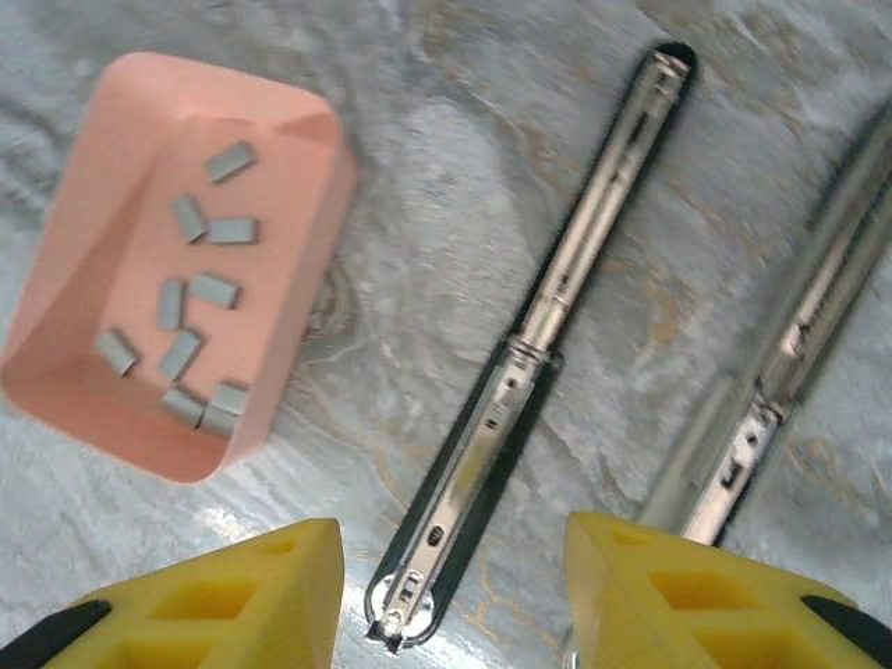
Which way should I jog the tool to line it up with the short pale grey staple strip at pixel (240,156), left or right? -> left
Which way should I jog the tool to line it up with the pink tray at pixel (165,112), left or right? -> left
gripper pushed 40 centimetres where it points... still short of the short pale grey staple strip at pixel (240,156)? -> no
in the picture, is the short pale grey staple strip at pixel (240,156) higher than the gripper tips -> yes
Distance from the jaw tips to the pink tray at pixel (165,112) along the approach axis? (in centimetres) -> 24.6 centimetres
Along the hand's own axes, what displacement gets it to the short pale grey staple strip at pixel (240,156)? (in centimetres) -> left 10.9 centimetres, up 3.6 centimetres, forward 22.7 centimetres
